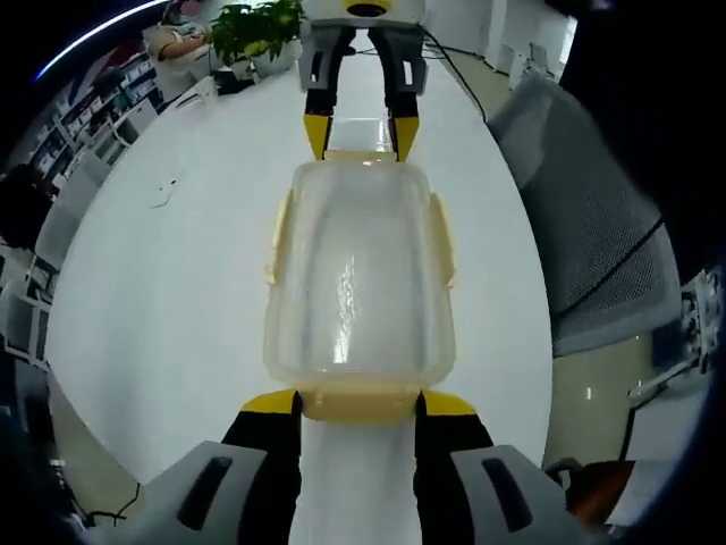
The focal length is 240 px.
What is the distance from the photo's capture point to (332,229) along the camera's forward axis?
16.1 centimetres

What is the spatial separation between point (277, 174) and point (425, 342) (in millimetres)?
293

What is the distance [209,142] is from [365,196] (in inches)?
17.15

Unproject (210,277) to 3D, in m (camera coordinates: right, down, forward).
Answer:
(-0.173, -0.003, 0.241)

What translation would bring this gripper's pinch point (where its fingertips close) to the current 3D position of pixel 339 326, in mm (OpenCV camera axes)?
(-9, -24, 11)

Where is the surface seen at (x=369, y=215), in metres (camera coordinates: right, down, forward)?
(0.007, -0.046, 0.166)

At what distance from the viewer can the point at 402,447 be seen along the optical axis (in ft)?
0.555

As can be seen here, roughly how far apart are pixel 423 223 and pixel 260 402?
0.149 meters

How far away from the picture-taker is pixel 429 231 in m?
0.159

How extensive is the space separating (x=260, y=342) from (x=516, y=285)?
0.892ft

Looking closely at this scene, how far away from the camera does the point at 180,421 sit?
0.175 meters

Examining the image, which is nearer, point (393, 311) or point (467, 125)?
point (393, 311)

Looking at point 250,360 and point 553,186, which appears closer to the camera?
point 250,360

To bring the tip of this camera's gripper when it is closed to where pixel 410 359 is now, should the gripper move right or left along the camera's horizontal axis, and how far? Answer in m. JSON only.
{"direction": "right", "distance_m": 0.030}

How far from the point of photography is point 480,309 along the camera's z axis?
0.215 metres

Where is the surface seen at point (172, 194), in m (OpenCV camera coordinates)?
(-0.330, -0.151, 0.310)

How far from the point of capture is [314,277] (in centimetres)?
14.8

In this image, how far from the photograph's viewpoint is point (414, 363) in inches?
4.85

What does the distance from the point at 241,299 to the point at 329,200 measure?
14.0cm

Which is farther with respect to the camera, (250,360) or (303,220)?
(250,360)

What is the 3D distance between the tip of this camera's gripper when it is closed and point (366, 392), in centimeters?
1.7

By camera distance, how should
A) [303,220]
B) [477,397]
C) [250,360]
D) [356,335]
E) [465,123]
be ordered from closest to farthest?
[356,335]
[303,220]
[477,397]
[250,360]
[465,123]

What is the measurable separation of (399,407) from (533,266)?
238 mm

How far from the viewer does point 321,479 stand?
0.519ft

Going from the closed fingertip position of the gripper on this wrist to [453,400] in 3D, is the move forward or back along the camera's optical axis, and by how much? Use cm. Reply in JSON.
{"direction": "back", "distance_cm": 3.3}

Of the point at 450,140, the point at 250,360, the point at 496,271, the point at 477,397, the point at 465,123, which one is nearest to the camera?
the point at 477,397

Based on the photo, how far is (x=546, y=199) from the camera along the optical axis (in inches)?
10.15
